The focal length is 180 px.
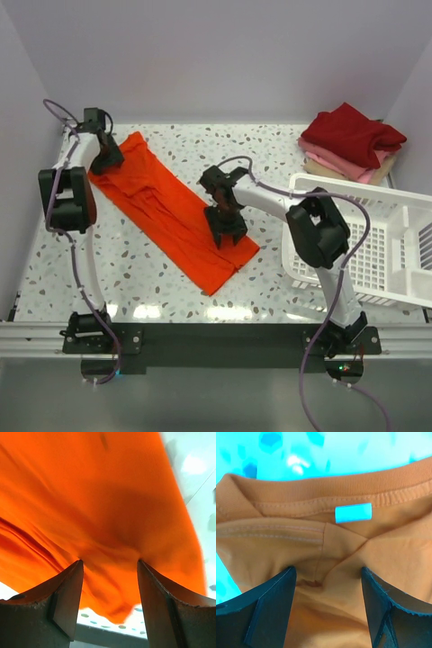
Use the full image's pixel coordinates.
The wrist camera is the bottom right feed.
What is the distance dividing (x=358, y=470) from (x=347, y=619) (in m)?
0.132

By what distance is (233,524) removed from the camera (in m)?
0.132

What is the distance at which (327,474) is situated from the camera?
0.418 ft

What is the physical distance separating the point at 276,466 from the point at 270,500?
24 millimetres

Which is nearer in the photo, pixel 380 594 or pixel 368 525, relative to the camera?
pixel 380 594

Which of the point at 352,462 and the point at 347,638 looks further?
the point at 347,638

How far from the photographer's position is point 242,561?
0.142m

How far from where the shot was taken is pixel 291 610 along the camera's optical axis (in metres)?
0.158

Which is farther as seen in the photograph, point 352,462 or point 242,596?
point 352,462

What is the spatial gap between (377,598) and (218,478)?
0.133 m

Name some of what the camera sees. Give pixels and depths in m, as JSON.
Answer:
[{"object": "white label", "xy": [353, 513], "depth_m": 0.130}, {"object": "collar", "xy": [370, 479], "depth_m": 0.127}]

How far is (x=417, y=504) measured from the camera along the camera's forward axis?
13.3cm

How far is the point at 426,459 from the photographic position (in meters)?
0.122

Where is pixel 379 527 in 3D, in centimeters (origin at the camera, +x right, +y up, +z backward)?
(4.5, 1.0, -14.0)

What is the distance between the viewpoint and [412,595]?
154mm

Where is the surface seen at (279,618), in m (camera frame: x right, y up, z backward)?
(-0.027, -0.047, -0.107)

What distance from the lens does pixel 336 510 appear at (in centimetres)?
13.0

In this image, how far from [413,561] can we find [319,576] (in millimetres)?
83
